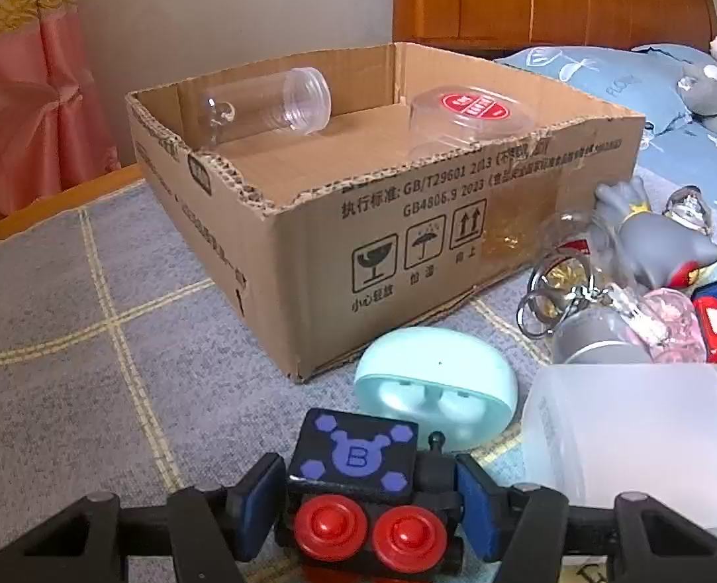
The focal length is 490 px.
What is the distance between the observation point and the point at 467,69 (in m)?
0.36

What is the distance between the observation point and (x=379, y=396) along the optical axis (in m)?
0.17

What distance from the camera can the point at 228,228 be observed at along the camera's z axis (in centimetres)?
17.4

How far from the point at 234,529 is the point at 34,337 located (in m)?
0.18

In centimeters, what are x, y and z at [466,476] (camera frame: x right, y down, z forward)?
(2.8, 4.8, 12.1)

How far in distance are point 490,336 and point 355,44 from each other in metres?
1.09

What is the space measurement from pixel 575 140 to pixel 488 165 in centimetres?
6.5

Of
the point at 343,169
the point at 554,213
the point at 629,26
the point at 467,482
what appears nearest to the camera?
the point at 467,482

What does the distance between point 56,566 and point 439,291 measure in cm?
18.0

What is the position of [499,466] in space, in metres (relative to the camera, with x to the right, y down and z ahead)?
(0.050, 0.061, 0.161)

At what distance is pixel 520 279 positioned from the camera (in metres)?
0.25

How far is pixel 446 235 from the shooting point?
19.4 cm

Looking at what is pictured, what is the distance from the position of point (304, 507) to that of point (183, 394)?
0.295 ft

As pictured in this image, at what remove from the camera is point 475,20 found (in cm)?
100.9

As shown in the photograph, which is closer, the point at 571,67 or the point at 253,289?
the point at 253,289

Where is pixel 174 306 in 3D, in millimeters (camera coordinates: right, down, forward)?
(-90, 6, 230)

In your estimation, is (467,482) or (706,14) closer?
(467,482)

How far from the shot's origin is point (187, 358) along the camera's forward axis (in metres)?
0.20

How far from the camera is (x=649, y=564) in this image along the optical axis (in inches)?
2.29

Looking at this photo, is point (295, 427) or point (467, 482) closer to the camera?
point (467, 482)

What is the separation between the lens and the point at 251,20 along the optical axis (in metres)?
0.94

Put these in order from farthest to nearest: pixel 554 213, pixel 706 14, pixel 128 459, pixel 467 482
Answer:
pixel 706 14, pixel 554 213, pixel 128 459, pixel 467 482

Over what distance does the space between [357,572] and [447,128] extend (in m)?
0.24
